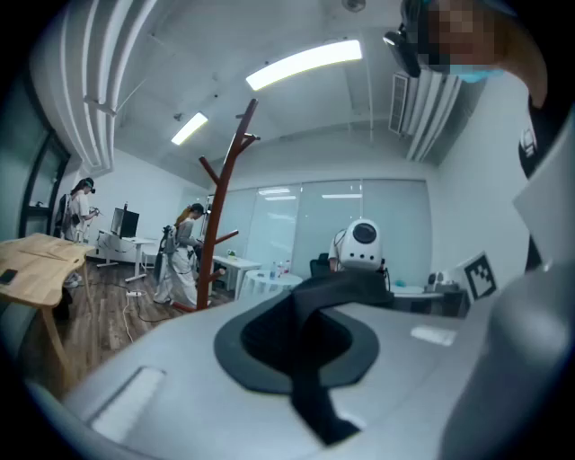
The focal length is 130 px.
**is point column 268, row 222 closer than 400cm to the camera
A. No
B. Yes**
B

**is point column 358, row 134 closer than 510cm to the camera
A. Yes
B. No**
A

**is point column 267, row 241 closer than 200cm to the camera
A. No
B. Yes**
A

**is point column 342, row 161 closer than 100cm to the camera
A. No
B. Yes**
A

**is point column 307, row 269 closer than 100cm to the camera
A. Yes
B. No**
B

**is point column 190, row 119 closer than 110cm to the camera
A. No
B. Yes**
A

